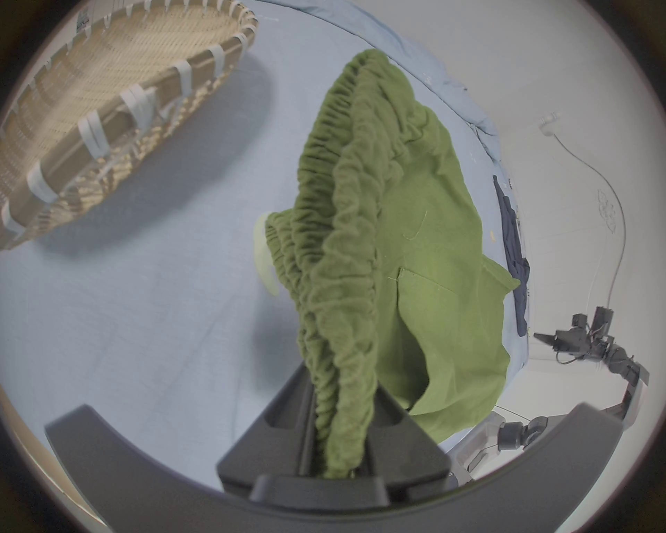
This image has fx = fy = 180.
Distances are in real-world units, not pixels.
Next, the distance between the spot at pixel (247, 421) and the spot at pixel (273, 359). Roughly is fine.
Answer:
5 cm
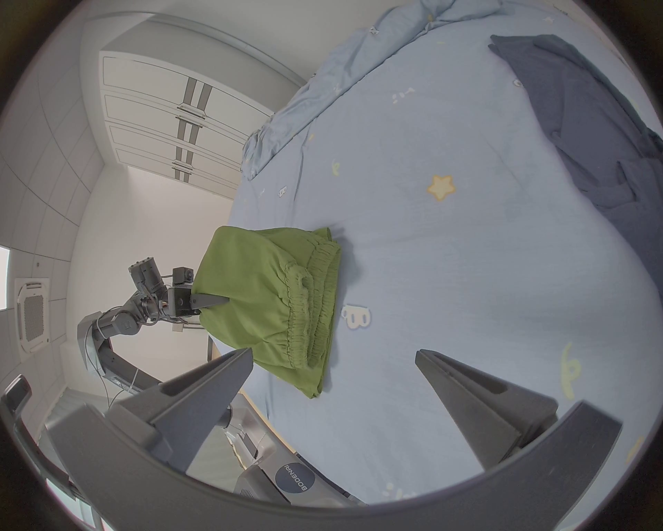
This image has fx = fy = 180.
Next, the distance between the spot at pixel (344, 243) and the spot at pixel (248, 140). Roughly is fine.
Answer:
114 cm
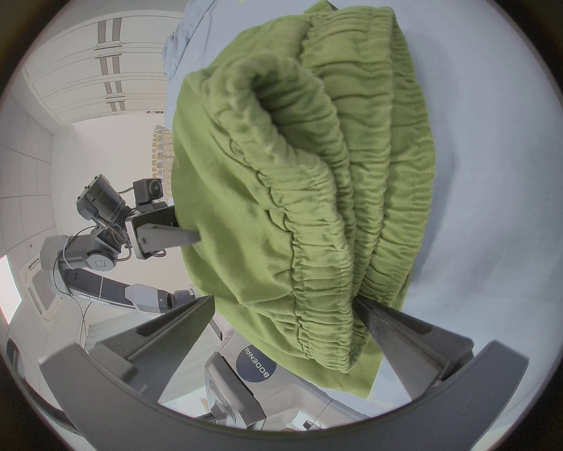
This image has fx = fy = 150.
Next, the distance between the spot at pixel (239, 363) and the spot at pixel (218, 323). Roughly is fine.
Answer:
14 cm
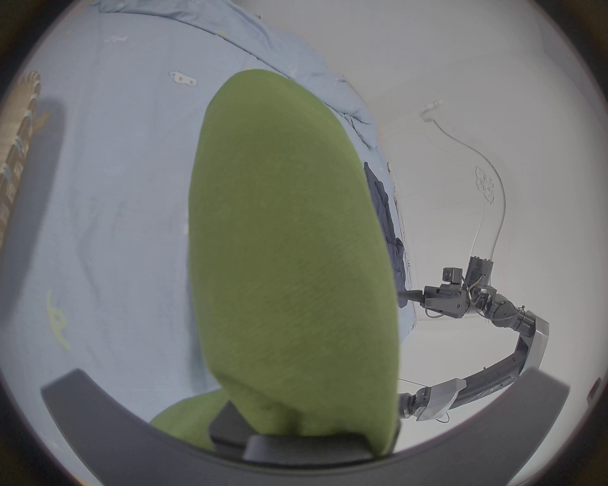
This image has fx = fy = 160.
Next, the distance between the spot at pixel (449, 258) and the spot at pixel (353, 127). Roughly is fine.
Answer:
84 cm
